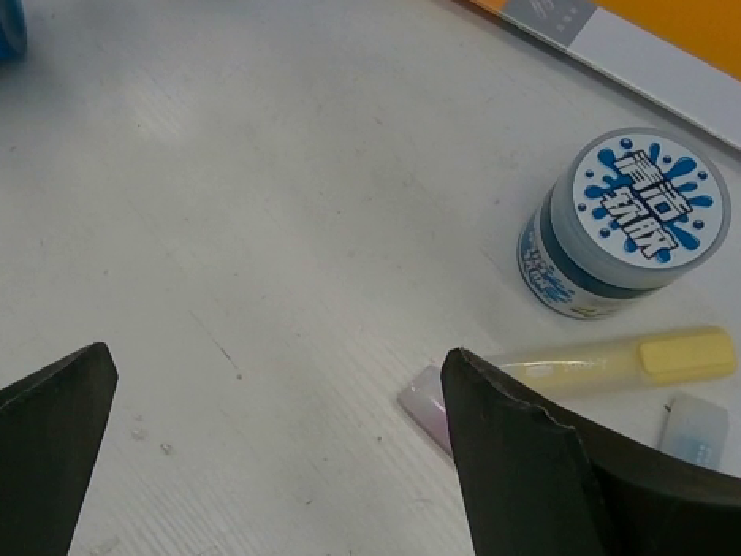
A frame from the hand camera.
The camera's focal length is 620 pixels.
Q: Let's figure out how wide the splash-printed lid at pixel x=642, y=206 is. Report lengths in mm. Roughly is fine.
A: 65 millimetres.
